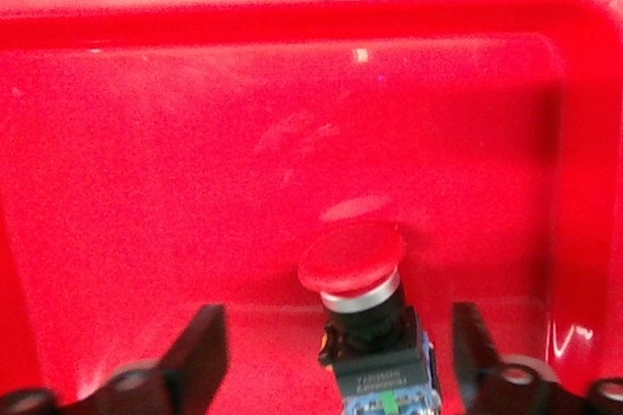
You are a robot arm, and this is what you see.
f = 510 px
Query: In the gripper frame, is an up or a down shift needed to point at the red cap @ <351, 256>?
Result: Up.
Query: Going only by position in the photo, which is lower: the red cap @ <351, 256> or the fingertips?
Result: The fingertips.
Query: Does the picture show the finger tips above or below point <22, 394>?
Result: Above.
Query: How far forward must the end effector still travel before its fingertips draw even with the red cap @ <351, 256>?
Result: Approx. 1.5cm.
